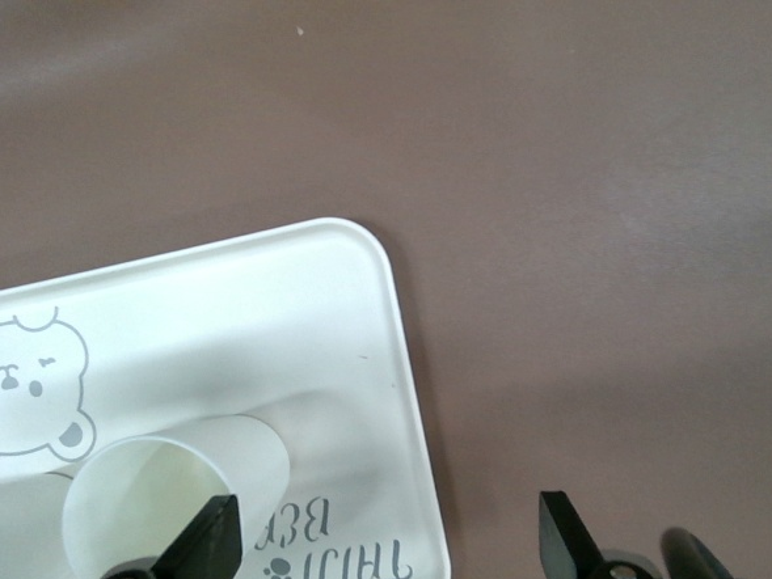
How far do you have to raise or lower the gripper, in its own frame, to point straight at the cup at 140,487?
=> down: 34 mm
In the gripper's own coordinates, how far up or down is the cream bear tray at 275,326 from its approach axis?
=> up: 40 mm
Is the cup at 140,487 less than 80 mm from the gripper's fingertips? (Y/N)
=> N
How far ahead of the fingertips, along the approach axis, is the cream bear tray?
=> 122 mm
